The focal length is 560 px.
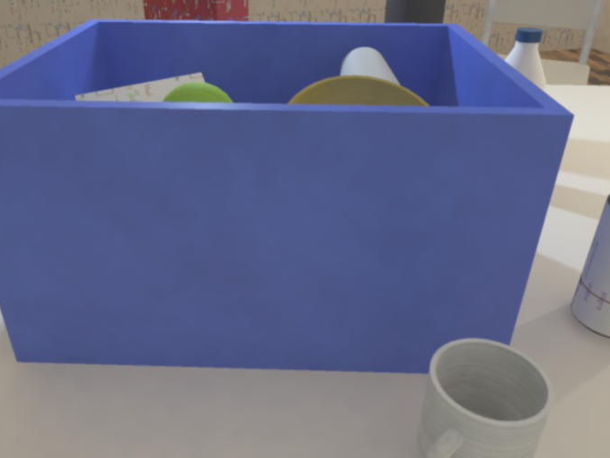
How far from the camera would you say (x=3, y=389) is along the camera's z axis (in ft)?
1.40

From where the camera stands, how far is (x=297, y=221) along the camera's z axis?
38.6cm

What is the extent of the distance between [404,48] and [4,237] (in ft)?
1.44

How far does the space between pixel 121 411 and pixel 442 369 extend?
239mm

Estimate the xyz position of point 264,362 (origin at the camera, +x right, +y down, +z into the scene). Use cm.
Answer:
(-3.3, 10.9, 45.3)

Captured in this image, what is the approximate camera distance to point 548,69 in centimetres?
215.4

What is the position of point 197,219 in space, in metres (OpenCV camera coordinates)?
(-0.075, -0.007, 0.385)

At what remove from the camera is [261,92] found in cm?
63.1

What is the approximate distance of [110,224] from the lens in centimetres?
38.7

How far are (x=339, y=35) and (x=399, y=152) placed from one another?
0.29m

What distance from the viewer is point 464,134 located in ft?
1.16

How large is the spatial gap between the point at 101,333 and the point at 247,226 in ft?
0.52

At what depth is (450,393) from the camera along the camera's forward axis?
363 mm

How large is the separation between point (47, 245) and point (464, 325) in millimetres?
318

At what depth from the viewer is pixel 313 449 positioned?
15.41 inches

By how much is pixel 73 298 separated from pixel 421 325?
27.0cm

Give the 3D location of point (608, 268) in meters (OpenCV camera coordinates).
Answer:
(0.255, 0.033, 0.478)

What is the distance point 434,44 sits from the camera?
606 mm
